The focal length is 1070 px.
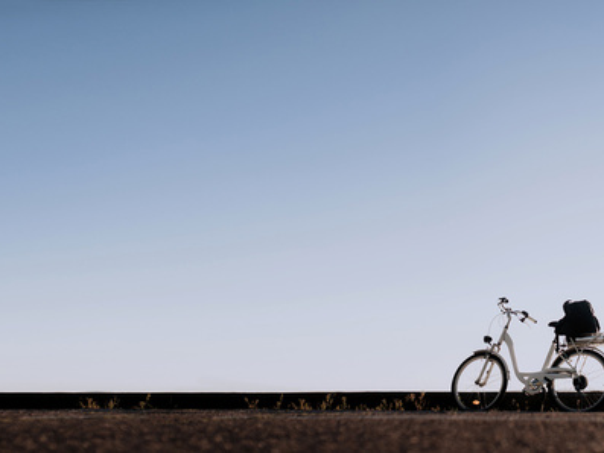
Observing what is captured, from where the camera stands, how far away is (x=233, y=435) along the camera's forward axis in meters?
6.39

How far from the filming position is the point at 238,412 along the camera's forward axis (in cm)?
1065

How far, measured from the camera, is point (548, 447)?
5501 mm

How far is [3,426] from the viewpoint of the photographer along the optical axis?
7.17 m

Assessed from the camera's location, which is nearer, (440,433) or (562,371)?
(440,433)

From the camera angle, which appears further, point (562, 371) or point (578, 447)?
point (562, 371)

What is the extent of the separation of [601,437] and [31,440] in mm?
3265

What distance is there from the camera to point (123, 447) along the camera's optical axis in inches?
223

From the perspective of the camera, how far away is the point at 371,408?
1359 centimetres

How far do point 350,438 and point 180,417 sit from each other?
9.69 ft

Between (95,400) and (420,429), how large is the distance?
8377 millimetres

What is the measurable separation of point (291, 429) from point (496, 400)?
6.66 m

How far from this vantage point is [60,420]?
808 centimetres

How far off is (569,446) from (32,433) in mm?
3167

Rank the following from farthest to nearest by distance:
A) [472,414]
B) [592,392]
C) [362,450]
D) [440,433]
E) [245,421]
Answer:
1. [592,392]
2. [472,414]
3. [245,421]
4. [440,433]
5. [362,450]

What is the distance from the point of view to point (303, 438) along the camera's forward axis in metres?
6.17

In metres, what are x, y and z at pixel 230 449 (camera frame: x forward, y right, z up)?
(5.57, -0.37, -1.15)

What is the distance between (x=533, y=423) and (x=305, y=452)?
2745 mm

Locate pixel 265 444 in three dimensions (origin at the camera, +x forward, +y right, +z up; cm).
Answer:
(580, -20, -118)

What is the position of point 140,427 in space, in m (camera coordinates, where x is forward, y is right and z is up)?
(7.10, -1.05, -1.32)

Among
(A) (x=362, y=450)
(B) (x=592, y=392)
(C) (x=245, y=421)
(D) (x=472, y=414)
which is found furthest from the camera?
(B) (x=592, y=392)

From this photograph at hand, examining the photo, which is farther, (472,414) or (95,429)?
(472,414)

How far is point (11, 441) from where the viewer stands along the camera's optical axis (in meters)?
6.03
